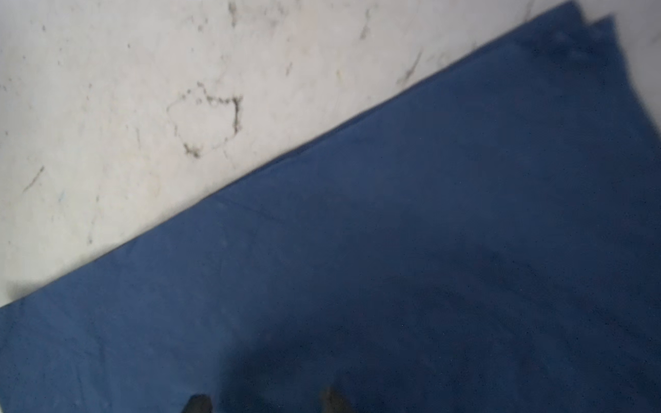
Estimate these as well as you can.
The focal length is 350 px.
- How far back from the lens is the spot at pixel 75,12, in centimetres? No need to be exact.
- 11cm from the camera.
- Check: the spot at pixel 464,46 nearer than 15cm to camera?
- Yes.
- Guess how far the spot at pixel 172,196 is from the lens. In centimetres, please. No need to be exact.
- The spot at pixel 172,196 sits about 10cm away.
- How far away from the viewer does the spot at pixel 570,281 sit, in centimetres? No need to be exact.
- I'd estimate 9cm.
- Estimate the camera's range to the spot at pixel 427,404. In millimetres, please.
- 90mm from the camera.
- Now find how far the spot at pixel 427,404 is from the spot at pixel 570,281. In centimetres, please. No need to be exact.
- Approximately 4cm.
